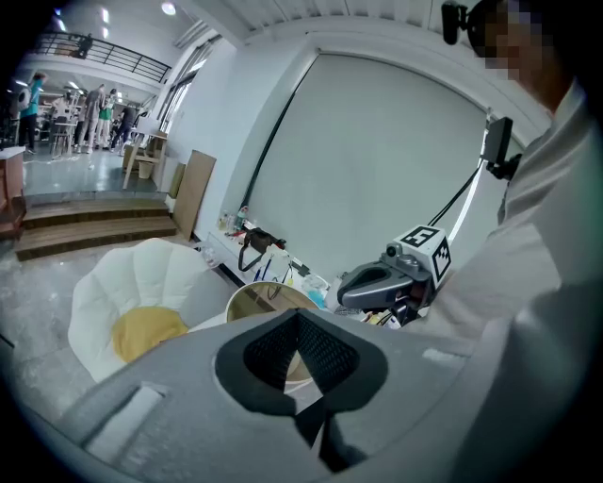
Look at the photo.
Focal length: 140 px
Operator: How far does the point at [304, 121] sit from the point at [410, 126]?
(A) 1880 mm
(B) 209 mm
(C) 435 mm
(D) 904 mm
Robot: D
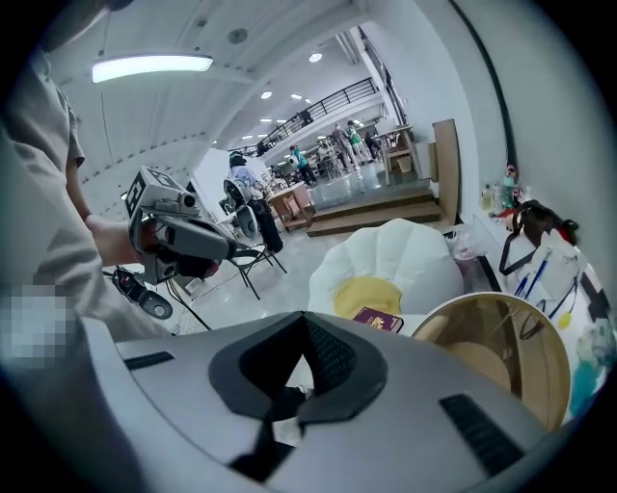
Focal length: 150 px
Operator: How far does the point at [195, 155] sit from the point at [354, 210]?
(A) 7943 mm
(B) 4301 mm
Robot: B
